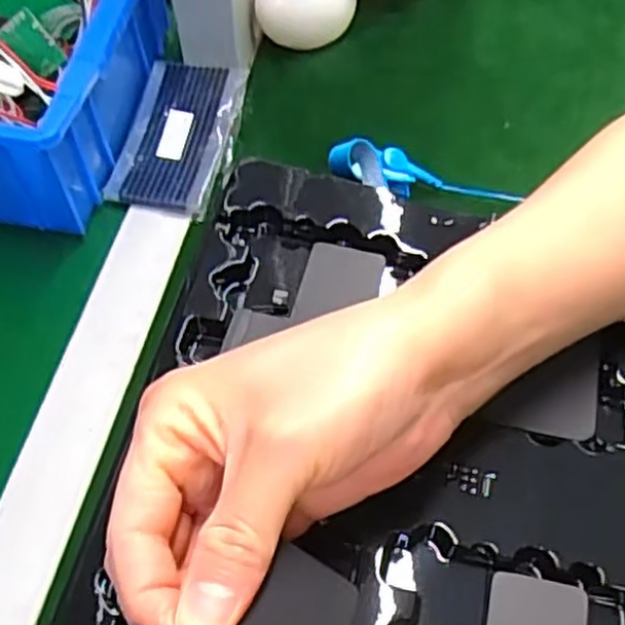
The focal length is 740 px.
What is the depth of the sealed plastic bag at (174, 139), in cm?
47.0
